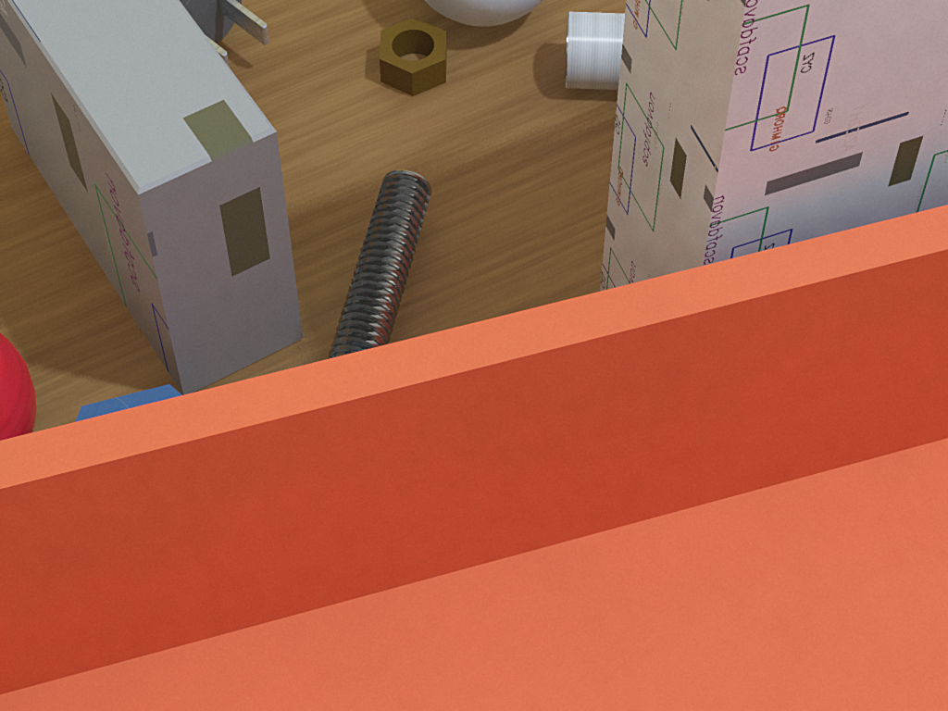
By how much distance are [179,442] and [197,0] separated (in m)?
0.170

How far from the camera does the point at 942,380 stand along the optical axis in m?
0.388

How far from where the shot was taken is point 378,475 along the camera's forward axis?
0.352 m

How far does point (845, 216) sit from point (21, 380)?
0.167m

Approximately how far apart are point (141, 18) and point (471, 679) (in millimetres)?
147

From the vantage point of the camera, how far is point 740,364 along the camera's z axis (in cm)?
35.9

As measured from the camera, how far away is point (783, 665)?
0.380 m

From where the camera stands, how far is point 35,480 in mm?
321

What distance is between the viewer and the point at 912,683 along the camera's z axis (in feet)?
1.240

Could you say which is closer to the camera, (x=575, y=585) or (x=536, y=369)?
(x=536, y=369)

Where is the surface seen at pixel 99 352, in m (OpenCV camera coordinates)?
(-0.083, -0.001, 0.426)

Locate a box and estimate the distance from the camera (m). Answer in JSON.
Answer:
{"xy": [158, 174], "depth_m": 0.363}

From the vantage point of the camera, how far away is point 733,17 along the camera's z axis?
0.307m

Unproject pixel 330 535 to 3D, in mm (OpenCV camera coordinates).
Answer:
(-27, 34, 365)

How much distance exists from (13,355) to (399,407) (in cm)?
9.8

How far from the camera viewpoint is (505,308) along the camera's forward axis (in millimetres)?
433

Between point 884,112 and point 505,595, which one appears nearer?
point 884,112
